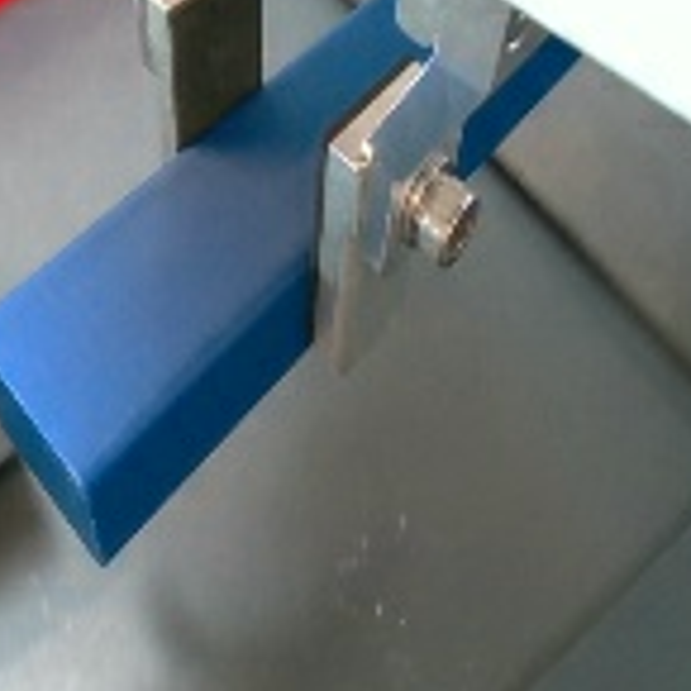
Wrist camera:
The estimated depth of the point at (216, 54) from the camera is 5.3 in.
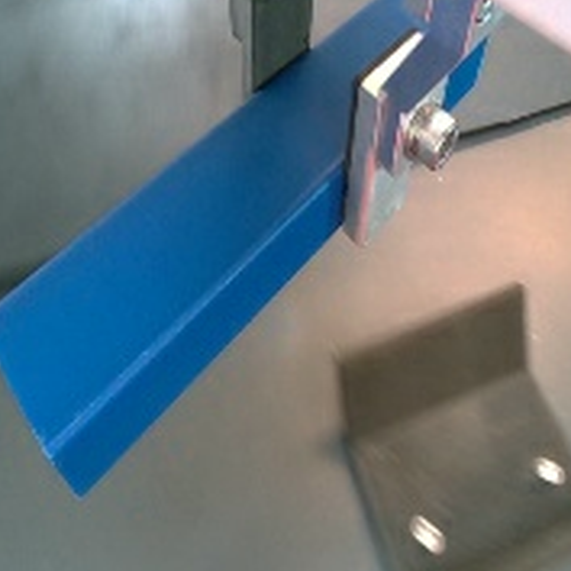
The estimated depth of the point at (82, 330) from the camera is 4.4 in.
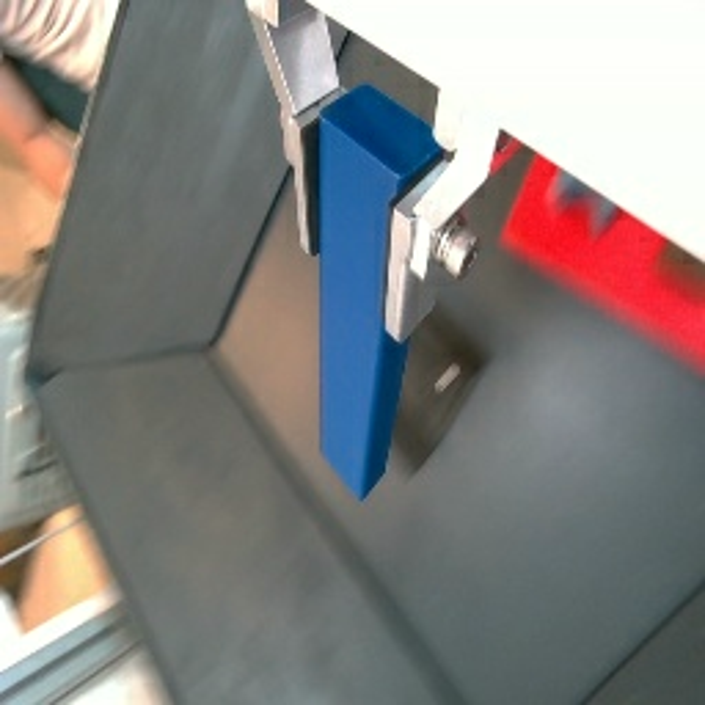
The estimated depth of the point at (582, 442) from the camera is 14.6 in.
